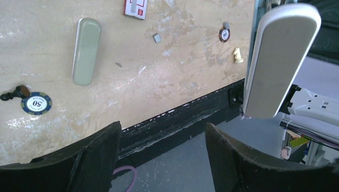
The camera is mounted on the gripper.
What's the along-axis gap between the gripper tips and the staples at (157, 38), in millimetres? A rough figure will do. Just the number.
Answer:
249
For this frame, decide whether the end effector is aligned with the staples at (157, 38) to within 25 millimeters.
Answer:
no
